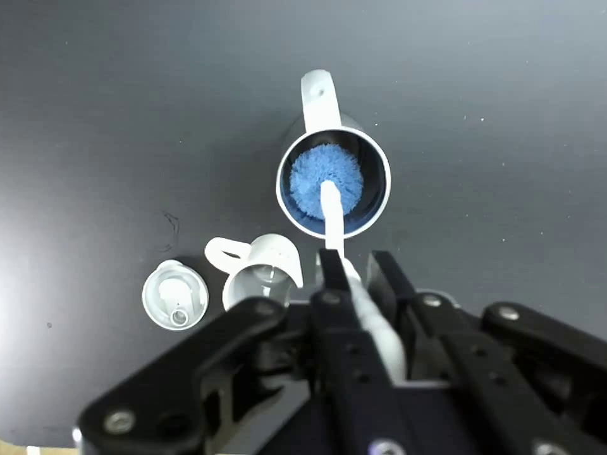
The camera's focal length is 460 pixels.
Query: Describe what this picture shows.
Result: A black gripper holds a white-handled brush with its blue head inside a mug, with a smaller white cup and a round, pale lid-like piece nearby on a dark surface.
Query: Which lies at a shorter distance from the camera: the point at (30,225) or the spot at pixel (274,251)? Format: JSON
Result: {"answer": "spot at pixel (274,251)"}
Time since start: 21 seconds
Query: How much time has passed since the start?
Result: 21 seconds have passed since the start.
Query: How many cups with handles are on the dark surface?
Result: There are two cups with handles.
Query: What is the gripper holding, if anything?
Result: The gripper is holding a brush by its white handle.
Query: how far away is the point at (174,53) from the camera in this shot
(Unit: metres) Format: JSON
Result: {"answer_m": 0.535}
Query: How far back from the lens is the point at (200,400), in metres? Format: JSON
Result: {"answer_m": 0.090}
